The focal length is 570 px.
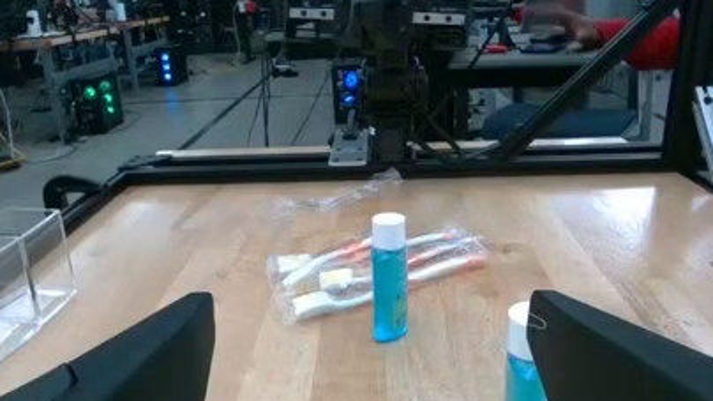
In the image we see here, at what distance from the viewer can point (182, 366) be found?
0.282ft

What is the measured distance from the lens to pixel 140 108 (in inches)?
180.36

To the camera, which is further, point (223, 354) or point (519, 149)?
point (519, 149)

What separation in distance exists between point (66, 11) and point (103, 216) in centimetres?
386.4

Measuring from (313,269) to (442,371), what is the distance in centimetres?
17.6

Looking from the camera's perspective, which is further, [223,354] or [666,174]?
[666,174]

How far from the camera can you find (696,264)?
0.51 metres

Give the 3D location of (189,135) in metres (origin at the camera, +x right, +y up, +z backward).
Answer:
(-1.109, 0.431, -3.719)

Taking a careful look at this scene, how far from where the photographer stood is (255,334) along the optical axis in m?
0.42

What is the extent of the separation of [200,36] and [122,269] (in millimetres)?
4546

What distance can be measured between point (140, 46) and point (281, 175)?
14.010 ft

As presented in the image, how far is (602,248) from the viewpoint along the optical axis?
1.773 ft

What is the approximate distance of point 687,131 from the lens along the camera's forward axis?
73.3 centimetres

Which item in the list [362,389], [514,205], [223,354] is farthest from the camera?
[514,205]

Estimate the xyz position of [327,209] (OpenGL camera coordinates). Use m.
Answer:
(-0.035, -0.010, -0.655)

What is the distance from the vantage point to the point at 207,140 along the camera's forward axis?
3539 mm

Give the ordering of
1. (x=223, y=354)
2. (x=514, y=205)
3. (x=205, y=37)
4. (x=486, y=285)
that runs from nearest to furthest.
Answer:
(x=223, y=354)
(x=486, y=285)
(x=514, y=205)
(x=205, y=37)

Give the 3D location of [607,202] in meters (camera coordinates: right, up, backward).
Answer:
(0.276, -0.002, -0.651)

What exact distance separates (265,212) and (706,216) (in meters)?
0.47

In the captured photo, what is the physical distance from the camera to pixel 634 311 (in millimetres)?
437

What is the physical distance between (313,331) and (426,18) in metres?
0.32

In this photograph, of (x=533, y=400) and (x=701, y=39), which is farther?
(x=701, y=39)

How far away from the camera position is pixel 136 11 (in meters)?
4.47
